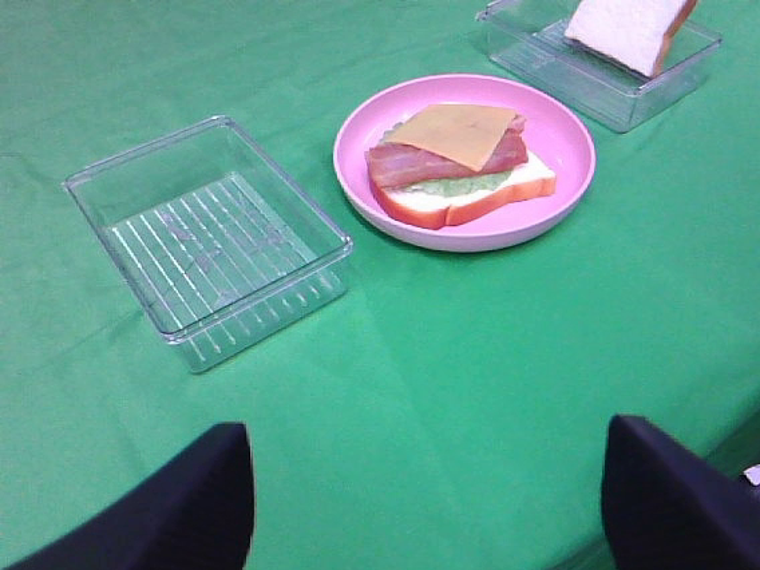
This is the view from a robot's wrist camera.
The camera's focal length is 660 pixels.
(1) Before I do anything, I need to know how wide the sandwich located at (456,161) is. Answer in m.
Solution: 0.129 metres
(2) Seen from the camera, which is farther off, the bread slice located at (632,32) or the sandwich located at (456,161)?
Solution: the bread slice
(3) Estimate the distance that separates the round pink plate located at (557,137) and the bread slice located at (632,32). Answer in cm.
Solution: 16.3 centimetres
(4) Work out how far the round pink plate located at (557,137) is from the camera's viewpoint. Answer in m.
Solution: 0.569 metres
